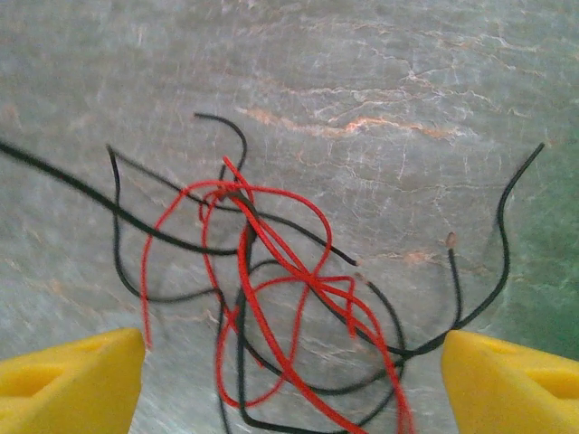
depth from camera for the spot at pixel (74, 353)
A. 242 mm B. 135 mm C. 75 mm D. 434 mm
C
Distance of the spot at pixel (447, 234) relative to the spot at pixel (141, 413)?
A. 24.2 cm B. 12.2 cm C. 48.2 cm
A
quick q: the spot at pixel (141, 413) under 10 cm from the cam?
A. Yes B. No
B
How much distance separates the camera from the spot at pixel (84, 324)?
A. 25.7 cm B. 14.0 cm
A
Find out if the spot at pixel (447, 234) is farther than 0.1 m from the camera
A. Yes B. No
A
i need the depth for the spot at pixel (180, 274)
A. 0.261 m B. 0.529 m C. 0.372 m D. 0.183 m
A
